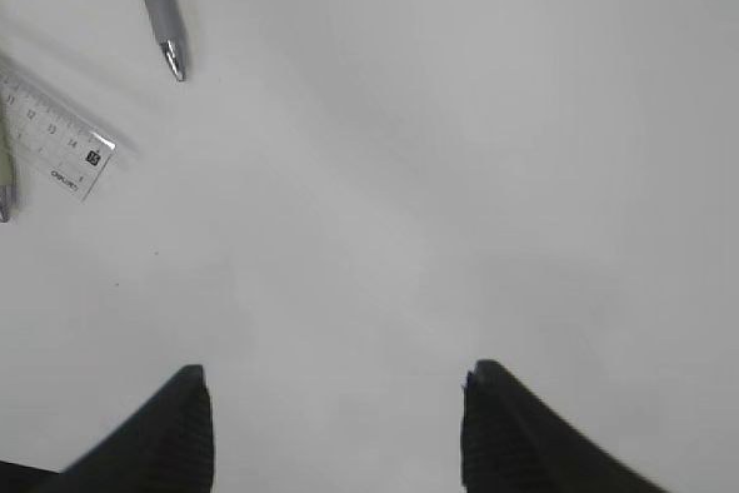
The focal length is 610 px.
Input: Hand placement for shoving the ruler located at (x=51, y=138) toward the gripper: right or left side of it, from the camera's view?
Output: Left.
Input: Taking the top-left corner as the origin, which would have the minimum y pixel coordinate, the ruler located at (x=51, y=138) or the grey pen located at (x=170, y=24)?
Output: The grey pen.
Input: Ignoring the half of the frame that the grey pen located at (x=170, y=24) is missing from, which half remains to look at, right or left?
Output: Left.
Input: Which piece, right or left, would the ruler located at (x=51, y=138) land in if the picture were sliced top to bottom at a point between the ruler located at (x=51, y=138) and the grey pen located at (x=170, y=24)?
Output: Left.
